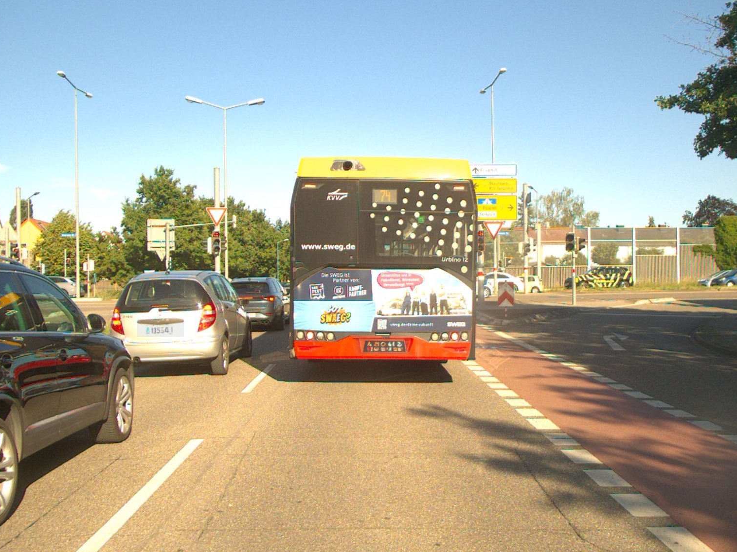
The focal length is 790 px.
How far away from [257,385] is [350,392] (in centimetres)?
151

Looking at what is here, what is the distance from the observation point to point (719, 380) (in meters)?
11.7

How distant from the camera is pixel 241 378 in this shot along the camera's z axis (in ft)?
38.6

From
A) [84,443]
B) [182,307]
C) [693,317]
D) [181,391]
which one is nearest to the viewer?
[84,443]

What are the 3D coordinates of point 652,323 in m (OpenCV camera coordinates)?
(8.67, 1.38, 23.73)

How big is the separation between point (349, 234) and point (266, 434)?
359 centimetres

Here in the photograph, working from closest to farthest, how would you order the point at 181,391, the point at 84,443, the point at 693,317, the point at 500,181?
1. the point at 84,443
2. the point at 181,391
3. the point at 693,317
4. the point at 500,181

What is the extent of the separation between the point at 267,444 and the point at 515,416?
115 inches

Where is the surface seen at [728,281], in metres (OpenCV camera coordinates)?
(24.75, 0.37, 53.30)

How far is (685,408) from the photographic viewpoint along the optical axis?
918 centimetres

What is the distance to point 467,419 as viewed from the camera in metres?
8.45

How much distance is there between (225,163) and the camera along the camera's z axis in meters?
34.3

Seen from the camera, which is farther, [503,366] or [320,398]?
[503,366]

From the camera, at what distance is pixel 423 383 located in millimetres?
11151

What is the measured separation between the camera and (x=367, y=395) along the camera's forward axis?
1011 cm

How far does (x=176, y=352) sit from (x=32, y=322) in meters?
5.98

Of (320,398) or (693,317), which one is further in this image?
(693,317)

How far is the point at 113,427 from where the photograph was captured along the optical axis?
23.5 feet

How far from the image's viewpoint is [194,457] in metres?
6.69

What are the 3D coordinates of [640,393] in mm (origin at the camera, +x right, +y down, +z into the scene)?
(3626, 1490, 10375)

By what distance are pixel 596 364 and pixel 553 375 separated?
2.11 meters

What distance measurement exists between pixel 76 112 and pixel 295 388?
4051 cm
